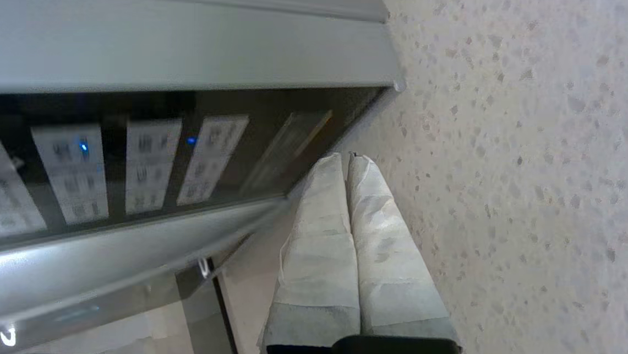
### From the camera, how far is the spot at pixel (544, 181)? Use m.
0.138 m

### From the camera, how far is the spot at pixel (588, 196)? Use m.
0.125 m

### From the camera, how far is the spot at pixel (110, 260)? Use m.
0.165 m

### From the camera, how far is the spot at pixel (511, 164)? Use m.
0.148 m

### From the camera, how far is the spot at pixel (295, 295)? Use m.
0.079 m

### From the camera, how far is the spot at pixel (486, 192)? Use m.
0.159 m

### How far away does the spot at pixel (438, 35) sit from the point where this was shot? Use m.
0.170 m

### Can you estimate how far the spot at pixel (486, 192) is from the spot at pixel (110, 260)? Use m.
0.178 m

